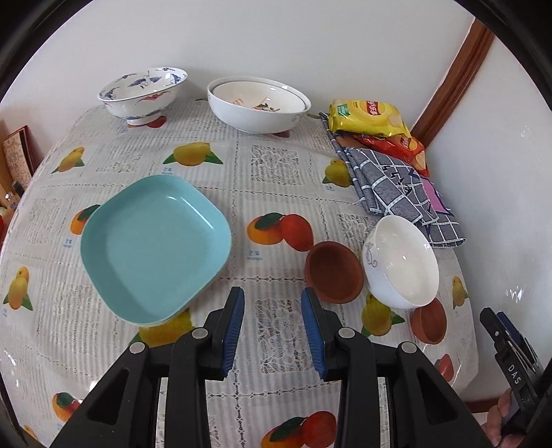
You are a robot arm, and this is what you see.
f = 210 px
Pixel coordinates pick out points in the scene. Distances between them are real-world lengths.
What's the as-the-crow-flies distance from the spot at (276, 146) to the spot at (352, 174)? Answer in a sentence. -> It comes to 14.1 centimeters.
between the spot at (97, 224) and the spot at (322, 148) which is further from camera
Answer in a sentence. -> The spot at (322, 148) is more distant.
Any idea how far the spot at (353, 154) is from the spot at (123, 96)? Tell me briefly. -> About 48.1 centimeters, straight-line.
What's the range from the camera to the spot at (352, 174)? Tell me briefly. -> Somewhere near 34.4 centimeters.
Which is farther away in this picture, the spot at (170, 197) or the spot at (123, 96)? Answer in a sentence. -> It would be the spot at (123, 96).
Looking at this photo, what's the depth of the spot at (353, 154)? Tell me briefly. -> 33.0 centimeters, roughly.
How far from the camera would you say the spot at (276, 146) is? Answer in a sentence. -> I'd say 33.1 centimeters.
